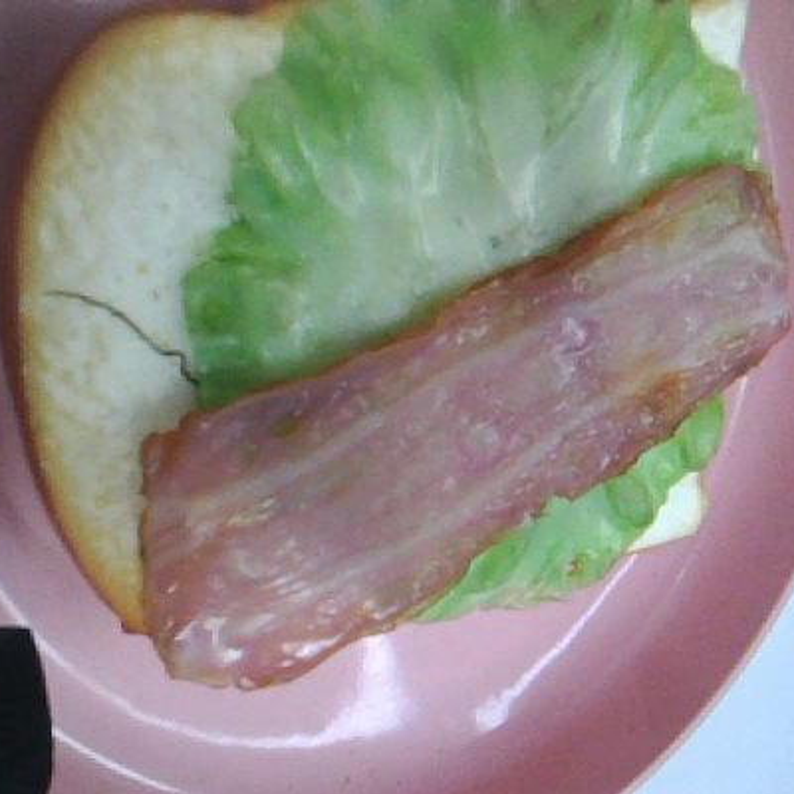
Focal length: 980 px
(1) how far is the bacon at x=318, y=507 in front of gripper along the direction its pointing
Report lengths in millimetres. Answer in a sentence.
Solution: Counting only the direction the gripper points, the bacon at x=318, y=507 is ahead of the jaw tips by 34 mm.
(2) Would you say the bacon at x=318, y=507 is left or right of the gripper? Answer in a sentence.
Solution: For alignment with the bacon at x=318, y=507, the direction of travel is left.
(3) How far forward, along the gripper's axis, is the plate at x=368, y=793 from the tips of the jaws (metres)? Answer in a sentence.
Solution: The plate at x=368, y=793 lies ahead of the gripper tips, along the gripper axis, by 0.060 m.
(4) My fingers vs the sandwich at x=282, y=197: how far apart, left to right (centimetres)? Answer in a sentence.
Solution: Measured left/right from the fingertips, the sandwich at x=282, y=197 sits 2.2 cm left.
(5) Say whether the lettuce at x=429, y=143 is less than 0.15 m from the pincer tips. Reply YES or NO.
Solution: YES
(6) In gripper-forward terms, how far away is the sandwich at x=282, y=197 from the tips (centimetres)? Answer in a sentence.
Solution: The gripper's remaining advance to be level with the sandwich at x=282, y=197 is 4.3 cm.
